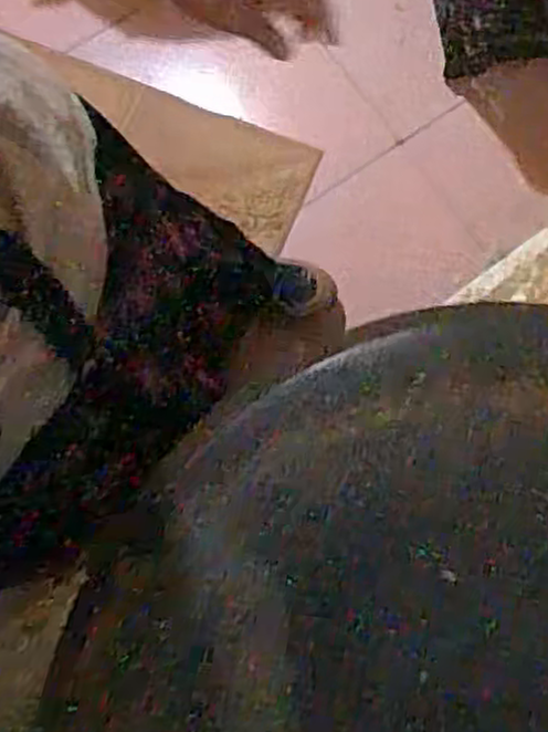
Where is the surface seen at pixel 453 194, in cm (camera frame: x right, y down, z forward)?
(31.9, -30.9, 142.2)

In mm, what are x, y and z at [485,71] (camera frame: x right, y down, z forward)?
(380, -534, 1405)

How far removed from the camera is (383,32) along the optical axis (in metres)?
1.459

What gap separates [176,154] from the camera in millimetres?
1346

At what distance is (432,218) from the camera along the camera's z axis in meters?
1.425

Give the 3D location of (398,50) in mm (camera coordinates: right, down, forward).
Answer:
(228, -587, 1453)

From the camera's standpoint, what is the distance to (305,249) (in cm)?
145.8

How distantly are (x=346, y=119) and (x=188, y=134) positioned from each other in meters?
0.309

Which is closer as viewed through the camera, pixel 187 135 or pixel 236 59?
pixel 187 135

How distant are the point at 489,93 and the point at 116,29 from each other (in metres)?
0.691

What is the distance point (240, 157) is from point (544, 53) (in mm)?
571

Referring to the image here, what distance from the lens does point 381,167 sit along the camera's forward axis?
145.6 cm

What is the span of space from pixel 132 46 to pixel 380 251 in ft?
1.937

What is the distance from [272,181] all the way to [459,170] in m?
0.341

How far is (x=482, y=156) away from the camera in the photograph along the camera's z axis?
4.632 feet

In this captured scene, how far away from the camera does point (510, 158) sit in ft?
4.578

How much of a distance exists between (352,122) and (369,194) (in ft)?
0.474

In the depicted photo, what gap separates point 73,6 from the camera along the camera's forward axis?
146.4 centimetres

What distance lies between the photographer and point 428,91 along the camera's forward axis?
1.442 meters
